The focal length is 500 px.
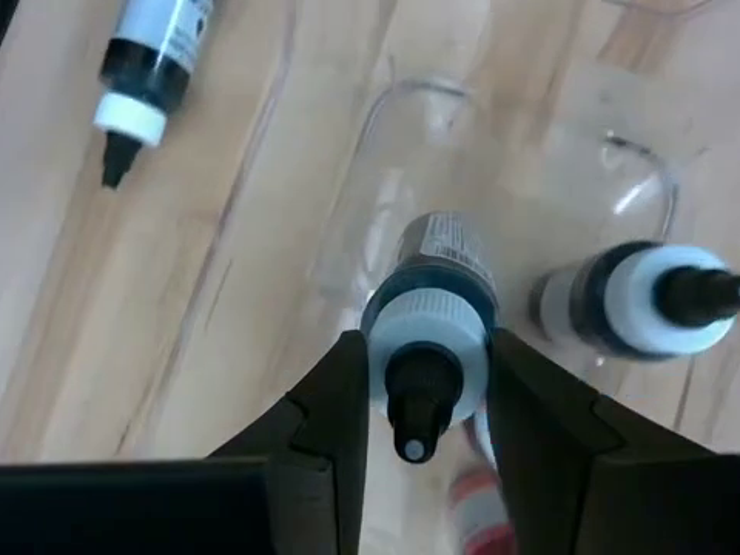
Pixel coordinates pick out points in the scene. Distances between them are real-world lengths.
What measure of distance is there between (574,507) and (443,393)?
30 millimetres

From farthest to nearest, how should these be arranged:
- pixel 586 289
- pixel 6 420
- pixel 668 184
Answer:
pixel 6 420
pixel 668 184
pixel 586 289

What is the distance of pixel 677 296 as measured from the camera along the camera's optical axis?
0.112 meters

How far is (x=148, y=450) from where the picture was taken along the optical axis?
0.231 m

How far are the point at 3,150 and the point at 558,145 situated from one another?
0.271 m

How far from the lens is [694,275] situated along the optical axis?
0.110m

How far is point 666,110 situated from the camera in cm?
21.8

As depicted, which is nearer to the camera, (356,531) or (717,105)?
(356,531)

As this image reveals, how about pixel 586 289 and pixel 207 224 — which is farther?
pixel 207 224

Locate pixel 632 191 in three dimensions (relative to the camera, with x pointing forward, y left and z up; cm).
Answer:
(21.6, -11.7, 3.8)

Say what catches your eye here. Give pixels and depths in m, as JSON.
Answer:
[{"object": "black bottle", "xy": [637, 310], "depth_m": 0.120}]

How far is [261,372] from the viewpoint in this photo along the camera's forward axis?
0.750ft

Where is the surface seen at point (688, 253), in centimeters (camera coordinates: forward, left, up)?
(11.8, -7.8, 0.6)

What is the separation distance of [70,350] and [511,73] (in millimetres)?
245

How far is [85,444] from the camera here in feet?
0.771

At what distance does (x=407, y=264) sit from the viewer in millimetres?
118

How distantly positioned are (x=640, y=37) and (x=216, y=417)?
0.261 metres

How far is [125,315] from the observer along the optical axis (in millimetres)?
239
